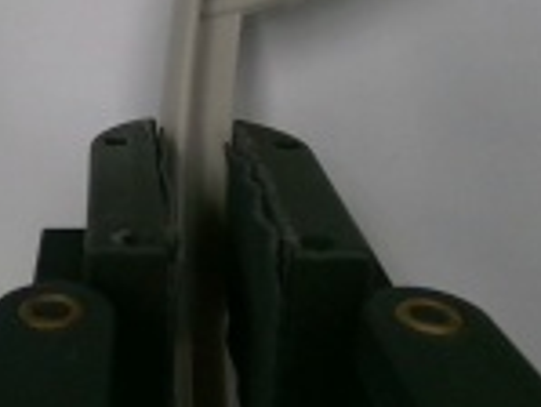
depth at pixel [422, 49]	4.3 inches.
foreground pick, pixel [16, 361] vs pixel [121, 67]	Pixel [16, 361].
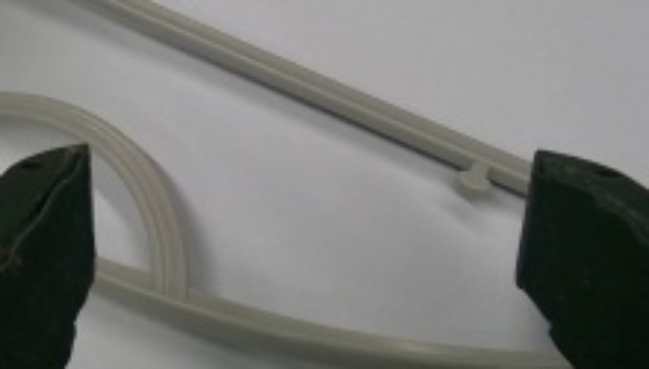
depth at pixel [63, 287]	3.2 inches.
